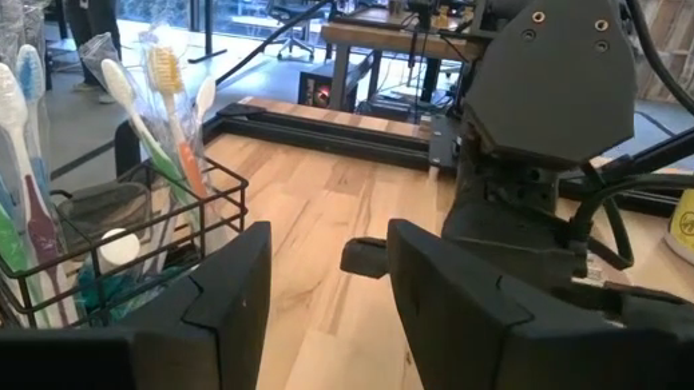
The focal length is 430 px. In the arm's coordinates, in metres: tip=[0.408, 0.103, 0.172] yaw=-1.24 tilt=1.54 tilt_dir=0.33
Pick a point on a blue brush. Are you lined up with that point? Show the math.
Blue brush: at (31, 71)
Where the gripper would land, going straight down: below the image
Gap right in the image ≈ -0.156 m
Gap up in the image ≈ 0.139 m
Image right, in the arm's axes = (cos(yaw), sin(yaw)) = (cos(-1.24), sin(-1.24)) = (0.325, -0.946)
Image up, in the arm's axes = (-sin(yaw), cos(yaw)) = (0.946, 0.325)
Move = gap right · image right + gap up · image up = -0.156 · (0.325, -0.946) + 0.139 · (0.946, 0.325) = (0.081, 0.193) m
New position = tip + move = (0.408, 0.103) + (0.081, 0.193) = (0.489, 0.296) m
Distance to move = √(0.081² + 0.193²) = 0.209 m
Lined up (within 0.02 m)? 0.209 ≥ 0.02, so no
